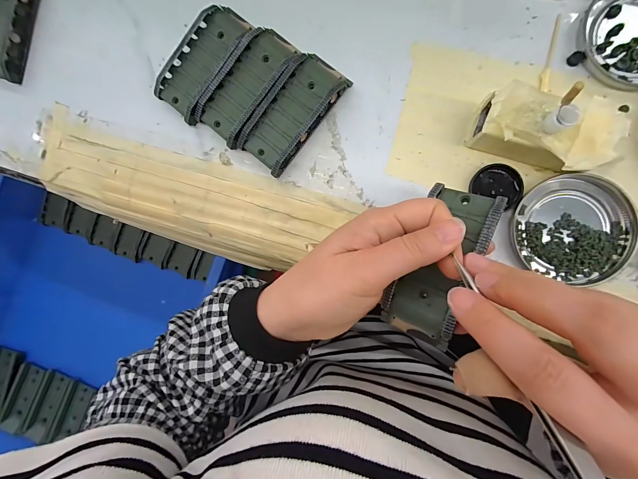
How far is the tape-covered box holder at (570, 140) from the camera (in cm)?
20.0
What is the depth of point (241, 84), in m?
0.23
